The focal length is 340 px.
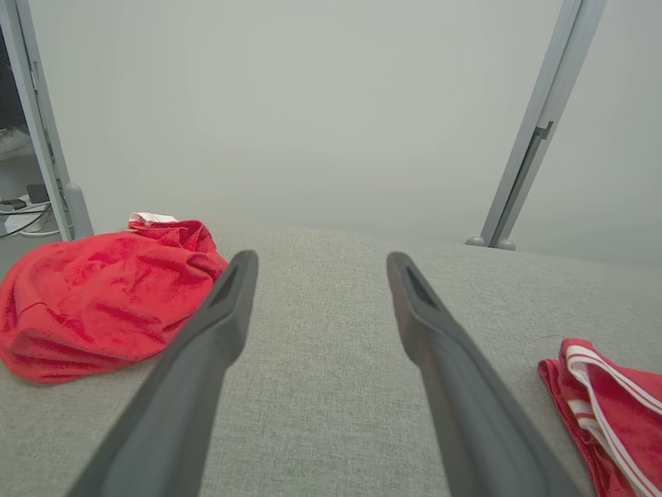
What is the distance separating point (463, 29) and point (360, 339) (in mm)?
573

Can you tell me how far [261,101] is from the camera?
2.166 feet

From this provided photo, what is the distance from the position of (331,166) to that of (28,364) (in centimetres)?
58.8

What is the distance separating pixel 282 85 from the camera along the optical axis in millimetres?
642

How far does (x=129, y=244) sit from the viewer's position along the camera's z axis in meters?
0.324

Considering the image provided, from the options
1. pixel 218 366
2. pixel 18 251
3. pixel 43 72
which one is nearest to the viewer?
pixel 218 366

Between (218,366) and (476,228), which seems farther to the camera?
(476,228)

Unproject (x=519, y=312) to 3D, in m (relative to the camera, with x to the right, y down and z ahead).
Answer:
(0.186, 0.063, 0.334)

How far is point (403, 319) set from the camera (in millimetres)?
85

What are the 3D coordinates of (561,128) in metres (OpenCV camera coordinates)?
(0.442, -0.230, 0.635)

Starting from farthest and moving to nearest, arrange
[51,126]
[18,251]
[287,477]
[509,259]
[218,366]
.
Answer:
[18,251] → [51,126] → [509,259] → [287,477] → [218,366]

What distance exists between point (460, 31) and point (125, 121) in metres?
0.683

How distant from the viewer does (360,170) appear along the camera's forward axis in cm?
71.1

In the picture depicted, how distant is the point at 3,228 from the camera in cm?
107.8

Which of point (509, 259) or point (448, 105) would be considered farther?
point (448, 105)

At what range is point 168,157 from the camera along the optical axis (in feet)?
2.432

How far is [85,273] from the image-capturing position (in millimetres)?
298

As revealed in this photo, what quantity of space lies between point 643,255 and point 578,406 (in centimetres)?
75.6

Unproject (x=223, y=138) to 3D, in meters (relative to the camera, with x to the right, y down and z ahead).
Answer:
(-0.227, -0.231, 0.706)

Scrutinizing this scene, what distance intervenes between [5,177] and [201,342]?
1885mm

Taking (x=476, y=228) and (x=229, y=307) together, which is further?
(x=476, y=228)

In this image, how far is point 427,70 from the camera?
606 millimetres

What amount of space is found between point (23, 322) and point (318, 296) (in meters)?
0.220
